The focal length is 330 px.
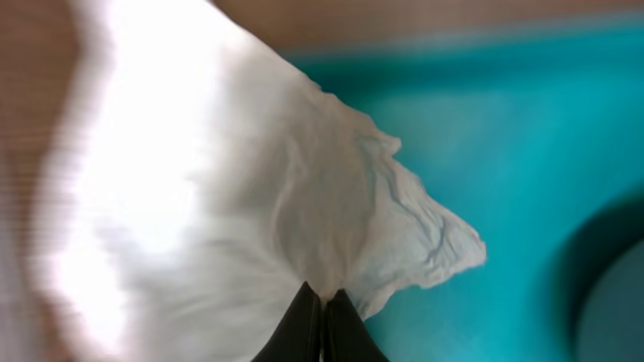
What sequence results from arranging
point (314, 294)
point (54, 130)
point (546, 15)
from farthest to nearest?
point (54, 130) → point (546, 15) → point (314, 294)

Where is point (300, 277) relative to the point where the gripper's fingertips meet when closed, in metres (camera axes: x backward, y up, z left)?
(-0.028, -0.002, 0.008)

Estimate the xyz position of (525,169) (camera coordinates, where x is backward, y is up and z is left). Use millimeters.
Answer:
(-117, 5, -73)

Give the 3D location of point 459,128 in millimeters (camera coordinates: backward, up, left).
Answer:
(-117, 19, -49)

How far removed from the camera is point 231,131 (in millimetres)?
122

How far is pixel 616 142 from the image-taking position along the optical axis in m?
0.113

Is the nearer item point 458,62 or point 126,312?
point 458,62

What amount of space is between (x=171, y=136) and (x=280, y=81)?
4.7cm

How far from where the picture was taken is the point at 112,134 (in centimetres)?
12.9

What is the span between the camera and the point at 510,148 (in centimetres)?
11.7

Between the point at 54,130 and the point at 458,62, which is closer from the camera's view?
the point at 458,62

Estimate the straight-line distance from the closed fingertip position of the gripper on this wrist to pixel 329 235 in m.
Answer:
0.030

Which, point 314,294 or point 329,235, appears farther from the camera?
point 329,235

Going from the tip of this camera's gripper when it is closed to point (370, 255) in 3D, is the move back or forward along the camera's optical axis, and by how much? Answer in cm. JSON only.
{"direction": "forward", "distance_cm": 2.7}

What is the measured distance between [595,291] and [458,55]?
102mm

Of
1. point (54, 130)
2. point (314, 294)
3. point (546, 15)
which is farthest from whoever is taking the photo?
point (54, 130)

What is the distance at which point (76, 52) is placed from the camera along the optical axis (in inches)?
5.00

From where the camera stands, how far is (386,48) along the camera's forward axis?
0.379 ft

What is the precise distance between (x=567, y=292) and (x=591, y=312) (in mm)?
11

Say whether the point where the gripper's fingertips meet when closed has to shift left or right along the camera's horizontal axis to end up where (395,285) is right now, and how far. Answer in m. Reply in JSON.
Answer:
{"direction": "right", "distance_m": 0.029}

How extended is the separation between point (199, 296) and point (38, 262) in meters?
0.081

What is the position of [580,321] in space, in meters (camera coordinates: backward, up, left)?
(-0.124, -0.053, -0.098)

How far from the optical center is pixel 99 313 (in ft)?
0.470

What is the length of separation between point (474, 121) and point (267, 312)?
10.5 centimetres

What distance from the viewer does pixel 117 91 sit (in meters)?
0.127

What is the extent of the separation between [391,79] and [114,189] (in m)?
0.117

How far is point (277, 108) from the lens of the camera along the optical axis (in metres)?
0.119
